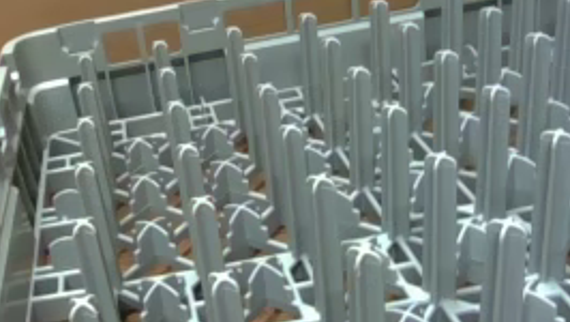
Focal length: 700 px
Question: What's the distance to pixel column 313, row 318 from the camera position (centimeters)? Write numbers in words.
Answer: thirty-four centimetres

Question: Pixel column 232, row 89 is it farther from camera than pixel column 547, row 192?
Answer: yes

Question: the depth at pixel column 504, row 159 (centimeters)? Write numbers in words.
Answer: thirty-nine centimetres

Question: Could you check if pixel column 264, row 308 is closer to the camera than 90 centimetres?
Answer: yes

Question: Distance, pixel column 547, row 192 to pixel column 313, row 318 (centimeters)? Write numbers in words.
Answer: twelve centimetres

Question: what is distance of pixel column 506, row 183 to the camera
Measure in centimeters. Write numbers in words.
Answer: forty-one centimetres

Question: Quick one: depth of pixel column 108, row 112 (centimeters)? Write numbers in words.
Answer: fifty-two centimetres

